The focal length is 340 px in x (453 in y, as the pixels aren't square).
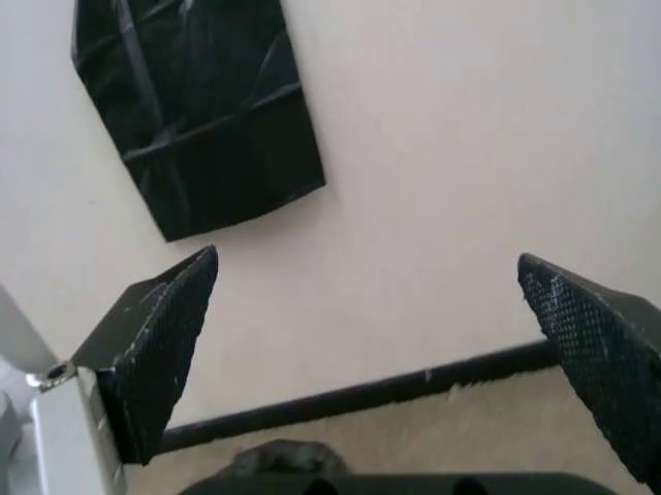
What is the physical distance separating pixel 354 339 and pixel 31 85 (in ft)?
2.049

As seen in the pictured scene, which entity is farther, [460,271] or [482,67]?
[460,271]

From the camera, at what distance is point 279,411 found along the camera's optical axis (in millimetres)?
765

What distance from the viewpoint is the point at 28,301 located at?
69.4 cm

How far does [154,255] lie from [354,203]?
379mm

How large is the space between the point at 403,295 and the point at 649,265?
408 millimetres

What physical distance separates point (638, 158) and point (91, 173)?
860 mm

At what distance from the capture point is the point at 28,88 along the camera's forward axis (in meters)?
0.514

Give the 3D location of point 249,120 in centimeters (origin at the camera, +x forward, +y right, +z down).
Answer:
(46.9, -10.5, -13.5)

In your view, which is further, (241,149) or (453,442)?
(453,442)

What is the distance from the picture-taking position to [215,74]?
45.2cm

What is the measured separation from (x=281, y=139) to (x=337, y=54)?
117mm

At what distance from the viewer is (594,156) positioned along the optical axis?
1.584ft

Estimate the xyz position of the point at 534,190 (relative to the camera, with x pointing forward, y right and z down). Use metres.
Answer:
(0.511, 0.327, -0.067)

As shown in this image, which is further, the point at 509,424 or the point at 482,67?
the point at 509,424

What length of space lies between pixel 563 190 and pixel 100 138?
2.409ft

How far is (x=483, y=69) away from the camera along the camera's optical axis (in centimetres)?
44.8

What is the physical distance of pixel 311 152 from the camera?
0.485m

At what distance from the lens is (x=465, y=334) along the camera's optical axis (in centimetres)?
63.7

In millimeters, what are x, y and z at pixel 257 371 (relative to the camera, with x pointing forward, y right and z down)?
(725, -144, 201)

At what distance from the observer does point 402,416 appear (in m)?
0.692
